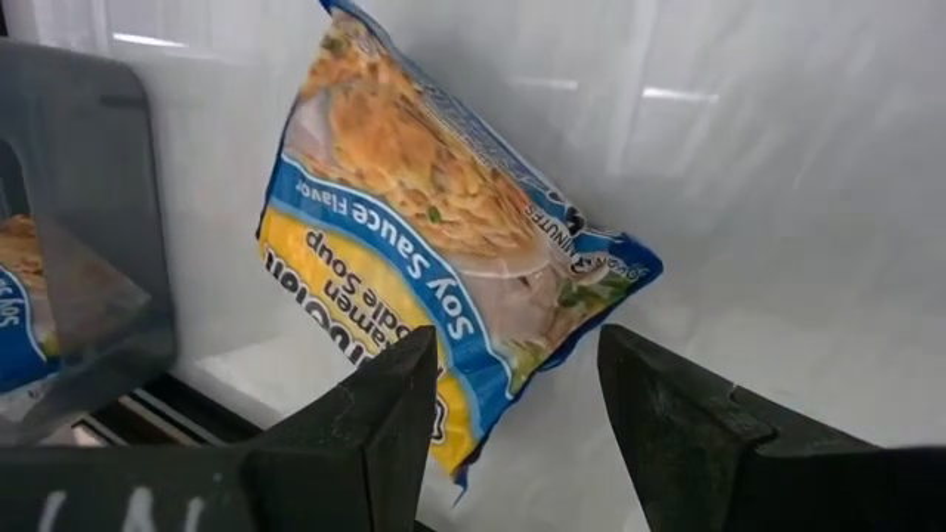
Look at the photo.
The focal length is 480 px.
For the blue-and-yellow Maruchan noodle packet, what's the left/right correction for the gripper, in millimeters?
20 mm left
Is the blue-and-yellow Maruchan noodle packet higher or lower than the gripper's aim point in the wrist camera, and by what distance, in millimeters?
22 mm up
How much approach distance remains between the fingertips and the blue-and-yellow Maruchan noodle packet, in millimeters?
Approximately 35 mm
